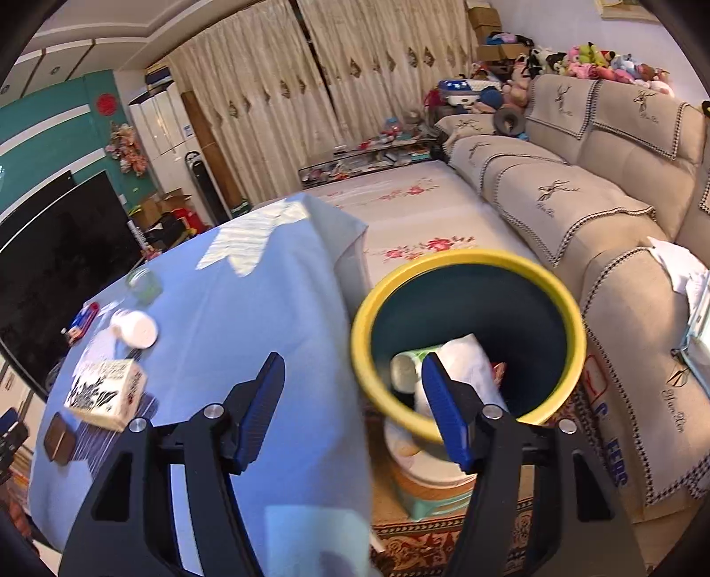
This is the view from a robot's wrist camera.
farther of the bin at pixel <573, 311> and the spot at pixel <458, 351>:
The spot at pixel <458, 351>
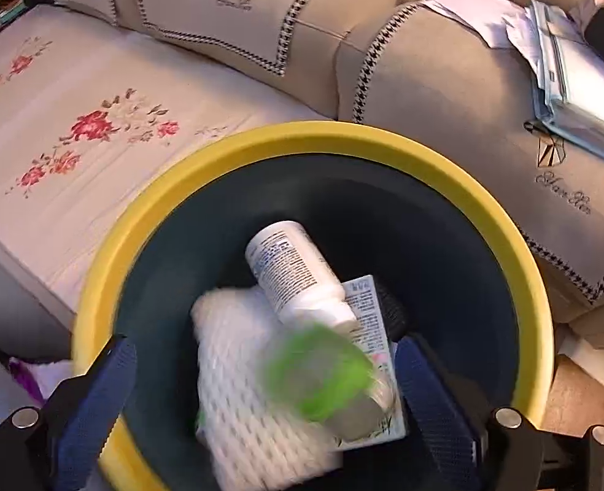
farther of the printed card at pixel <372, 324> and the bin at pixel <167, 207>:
The printed card
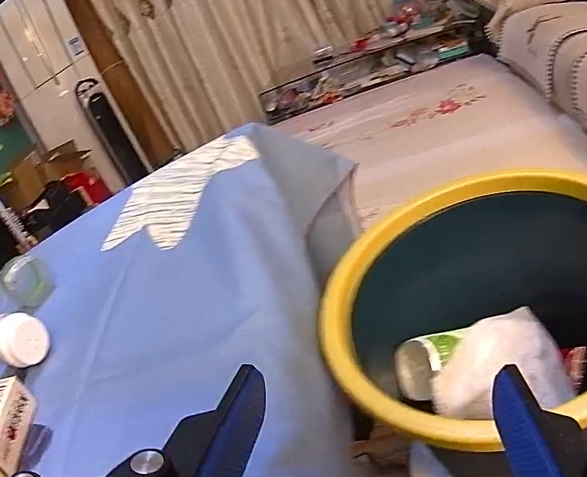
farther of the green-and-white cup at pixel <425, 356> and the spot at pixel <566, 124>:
The spot at pixel <566, 124>
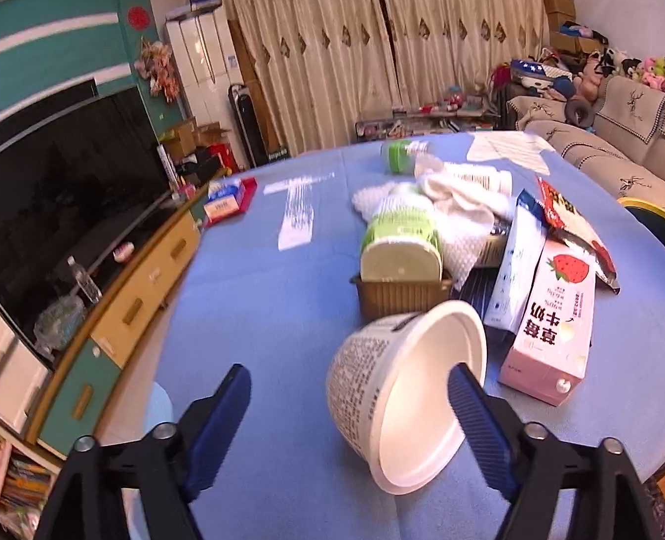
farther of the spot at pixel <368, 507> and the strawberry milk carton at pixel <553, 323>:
The strawberry milk carton at pixel <553, 323>
